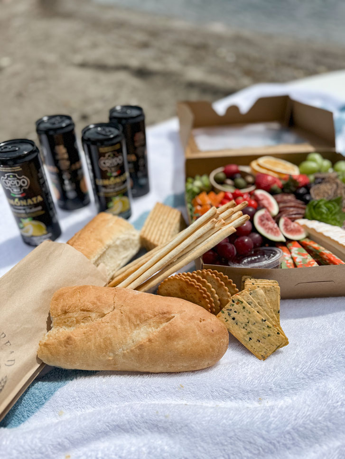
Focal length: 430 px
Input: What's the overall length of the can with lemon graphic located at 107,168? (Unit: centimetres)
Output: About 12.8cm.
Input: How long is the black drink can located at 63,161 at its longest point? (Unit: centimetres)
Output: About 13.7cm.
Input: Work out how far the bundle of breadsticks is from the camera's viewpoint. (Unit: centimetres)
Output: About 50.1cm.
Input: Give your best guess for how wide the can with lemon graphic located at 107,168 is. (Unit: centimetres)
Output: About 5.2cm.
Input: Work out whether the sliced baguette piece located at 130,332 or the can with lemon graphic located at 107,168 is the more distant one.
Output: The can with lemon graphic.
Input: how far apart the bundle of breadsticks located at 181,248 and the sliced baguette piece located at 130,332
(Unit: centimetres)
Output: About 11.6cm.
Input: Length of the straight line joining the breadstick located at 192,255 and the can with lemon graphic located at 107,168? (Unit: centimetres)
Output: About 17.6cm.
